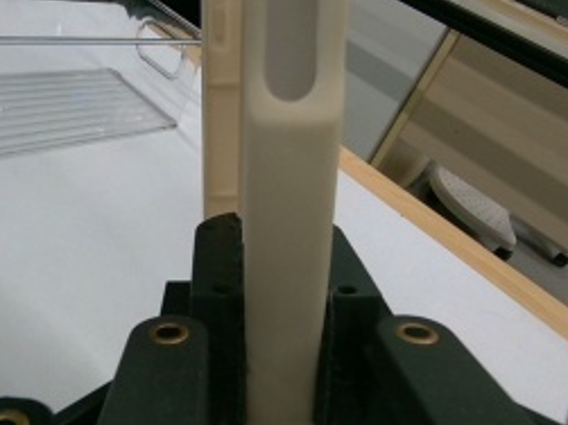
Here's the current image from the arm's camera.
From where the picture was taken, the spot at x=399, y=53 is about 5 ft away.
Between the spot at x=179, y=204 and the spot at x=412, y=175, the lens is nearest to the spot at x=179, y=204.
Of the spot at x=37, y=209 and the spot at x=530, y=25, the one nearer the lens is the spot at x=37, y=209.
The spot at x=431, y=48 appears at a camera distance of 5 ft.
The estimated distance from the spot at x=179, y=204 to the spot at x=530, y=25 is 4 ft.
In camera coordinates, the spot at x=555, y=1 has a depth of 6 ft.
